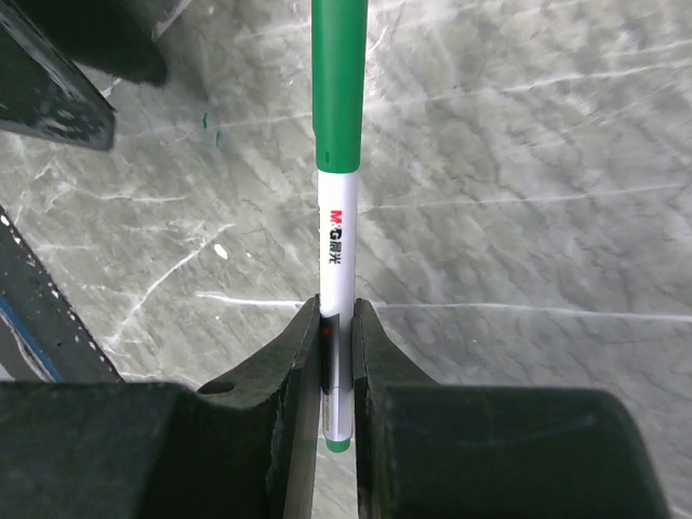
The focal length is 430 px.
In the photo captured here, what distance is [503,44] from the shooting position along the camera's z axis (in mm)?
122

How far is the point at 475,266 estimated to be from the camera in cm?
15.1

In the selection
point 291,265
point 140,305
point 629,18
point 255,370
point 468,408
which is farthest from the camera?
point 140,305

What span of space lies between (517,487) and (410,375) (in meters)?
0.05

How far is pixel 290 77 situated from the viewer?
0.494 feet

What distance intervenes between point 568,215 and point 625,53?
0.05m

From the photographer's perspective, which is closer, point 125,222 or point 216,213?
point 216,213

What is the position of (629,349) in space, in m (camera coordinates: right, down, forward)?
(0.093, 0.031, 0.141)

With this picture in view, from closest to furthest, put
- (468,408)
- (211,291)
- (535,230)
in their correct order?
(468,408) < (535,230) < (211,291)

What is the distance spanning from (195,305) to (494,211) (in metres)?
0.15

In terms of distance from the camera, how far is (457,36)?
12.6 centimetres

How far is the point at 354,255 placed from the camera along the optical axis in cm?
11.8

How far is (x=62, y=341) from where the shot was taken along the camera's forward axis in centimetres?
27.8

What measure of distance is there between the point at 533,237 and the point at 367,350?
7.5 centimetres

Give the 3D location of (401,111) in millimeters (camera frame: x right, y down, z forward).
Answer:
(16, -48, 141)

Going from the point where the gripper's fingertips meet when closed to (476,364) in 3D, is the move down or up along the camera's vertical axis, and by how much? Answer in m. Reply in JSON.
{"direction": "down", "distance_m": 0.024}

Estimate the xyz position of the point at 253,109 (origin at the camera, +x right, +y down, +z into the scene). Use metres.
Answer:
(-0.038, -0.056, 0.161)

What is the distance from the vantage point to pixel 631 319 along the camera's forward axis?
0.451 feet

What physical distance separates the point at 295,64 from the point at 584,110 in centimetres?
9.4

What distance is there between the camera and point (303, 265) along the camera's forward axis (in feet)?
0.59

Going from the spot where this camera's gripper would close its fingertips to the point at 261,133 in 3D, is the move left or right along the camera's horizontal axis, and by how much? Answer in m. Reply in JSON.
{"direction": "left", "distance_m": 0.031}

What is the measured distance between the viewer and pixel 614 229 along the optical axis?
0.13 metres

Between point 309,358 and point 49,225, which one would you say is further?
point 49,225

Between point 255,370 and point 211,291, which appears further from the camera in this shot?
point 211,291

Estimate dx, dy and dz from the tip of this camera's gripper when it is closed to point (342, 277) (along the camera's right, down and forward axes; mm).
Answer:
(2, -13, -31)

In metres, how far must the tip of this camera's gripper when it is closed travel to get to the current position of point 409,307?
0.03

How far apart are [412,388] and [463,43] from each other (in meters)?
0.12
